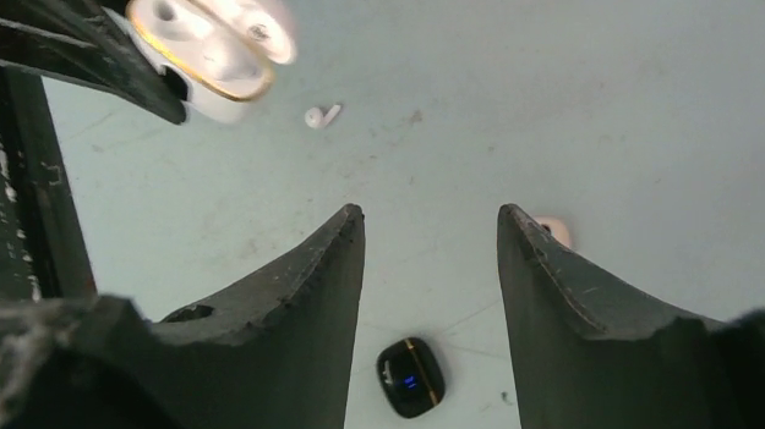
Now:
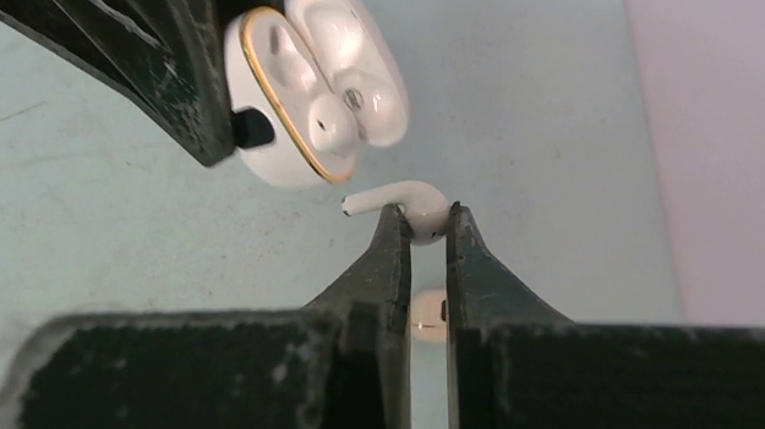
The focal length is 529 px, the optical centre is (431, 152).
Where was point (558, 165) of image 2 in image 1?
[664, 81]
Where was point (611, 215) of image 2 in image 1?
[750, 128]
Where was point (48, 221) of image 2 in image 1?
[163, 180]
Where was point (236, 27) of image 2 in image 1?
moved
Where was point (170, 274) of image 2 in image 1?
[265, 217]
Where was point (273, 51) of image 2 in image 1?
moved
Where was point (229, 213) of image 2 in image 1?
[310, 161]
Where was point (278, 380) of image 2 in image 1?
on the gripper
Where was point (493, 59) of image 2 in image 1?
out of view
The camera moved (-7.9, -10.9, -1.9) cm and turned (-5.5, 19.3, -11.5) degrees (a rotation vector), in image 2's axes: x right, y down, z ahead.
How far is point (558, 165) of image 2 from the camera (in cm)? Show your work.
In image 1: (664, 81)
Lens distortion: small
With the camera's turn undone = (664, 81) rotated by (5.5, -19.3, 11.5) degrees = (488, 64)
Shift in y = 64 - 165 = -101 px
Pixels from centre = 64 - 152 = -88 px
Depth = (focal length × move down - pixels from centre × move ahead) / shift = (529 × (-10.9) - (-88) × (-1.9)) / (-101) = (-5766.1 - 167.2) / (-101) = -5933.3 / (-101) = 58.7 cm
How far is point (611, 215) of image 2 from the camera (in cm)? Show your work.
In image 1: (750, 128)
Lens distortion: small
With the camera's turn undone = (750, 128) rotated by (5.5, -19.3, 11.5) degrees = (546, 123)
Shift in y = 123 - 215 = -92 px
Pixels from centre = 123 - 152 = -29 px
Depth = (focal length × move down - pixels from centre × move ahead) / shift = (529 × (-10.9) - (-29) × (-1.9)) / (-92) = (-5766.1 - 55.1) / (-92) = -5821.2 / (-92) = 63.3 cm
